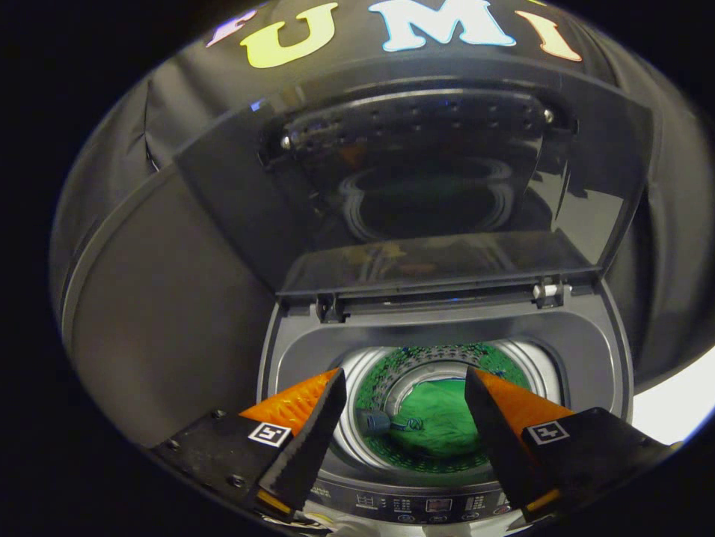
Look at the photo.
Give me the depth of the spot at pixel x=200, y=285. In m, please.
0.203 meters.
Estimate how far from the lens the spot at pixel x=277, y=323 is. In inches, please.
10.8 inches.
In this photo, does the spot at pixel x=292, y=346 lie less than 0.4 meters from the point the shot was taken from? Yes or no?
Yes.
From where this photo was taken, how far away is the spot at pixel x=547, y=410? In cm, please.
6.4 centimeters.
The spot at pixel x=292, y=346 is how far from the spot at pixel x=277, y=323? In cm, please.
4.5 centimeters.
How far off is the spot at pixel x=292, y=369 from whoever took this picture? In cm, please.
23.3 centimeters.
